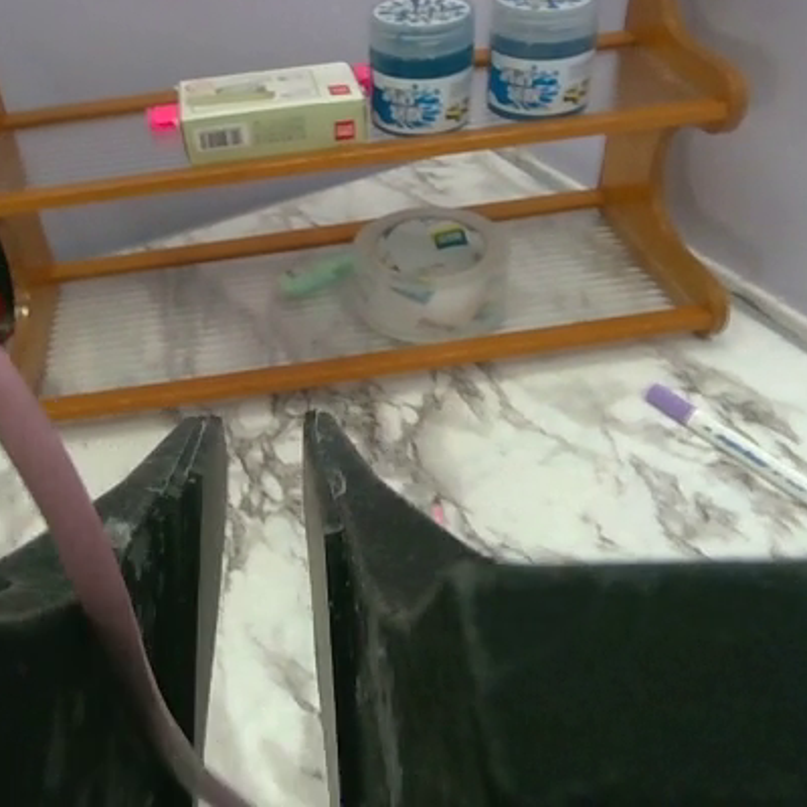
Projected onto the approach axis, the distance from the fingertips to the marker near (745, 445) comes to 16 centimeters.
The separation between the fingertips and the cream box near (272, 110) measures 36 centimeters.
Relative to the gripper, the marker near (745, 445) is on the right.
